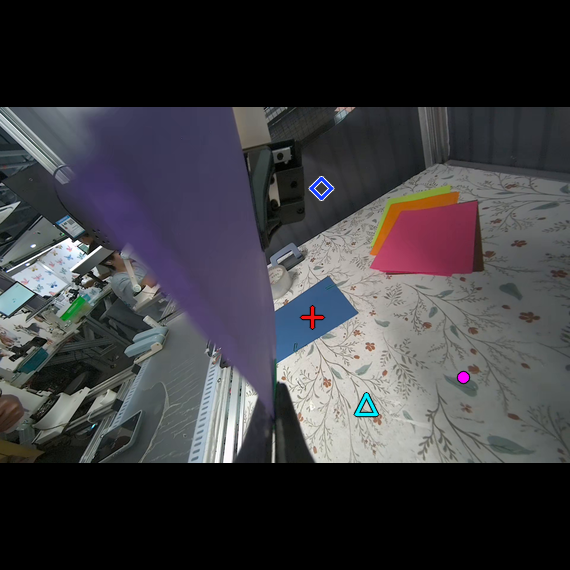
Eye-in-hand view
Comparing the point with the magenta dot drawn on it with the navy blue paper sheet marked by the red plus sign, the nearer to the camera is the point with the magenta dot drawn on it.
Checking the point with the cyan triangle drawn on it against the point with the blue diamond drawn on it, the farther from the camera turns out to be the point with the blue diamond drawn on it.
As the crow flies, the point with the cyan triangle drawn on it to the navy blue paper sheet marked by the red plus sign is 20 cm.
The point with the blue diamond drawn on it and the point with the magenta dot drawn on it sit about 61 cm from each other.
